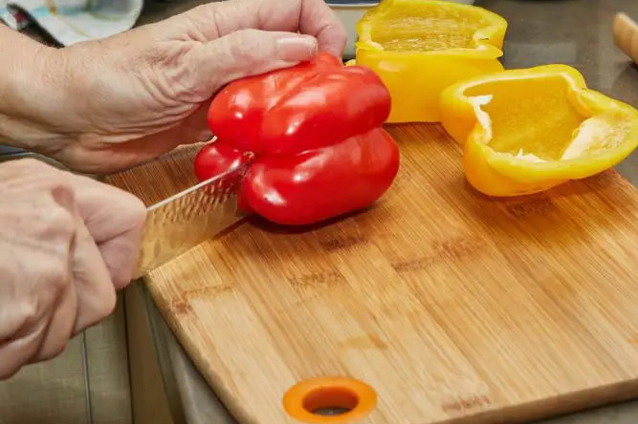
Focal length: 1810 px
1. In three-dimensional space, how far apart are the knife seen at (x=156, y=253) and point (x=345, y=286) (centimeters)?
8.6
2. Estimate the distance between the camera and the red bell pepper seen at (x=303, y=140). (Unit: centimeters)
84.2
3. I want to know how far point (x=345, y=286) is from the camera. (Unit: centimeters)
81.1
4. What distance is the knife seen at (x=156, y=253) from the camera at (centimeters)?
81.5
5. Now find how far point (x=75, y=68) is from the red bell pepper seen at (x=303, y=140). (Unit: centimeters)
13.0
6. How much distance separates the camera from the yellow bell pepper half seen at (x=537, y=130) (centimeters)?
89.7
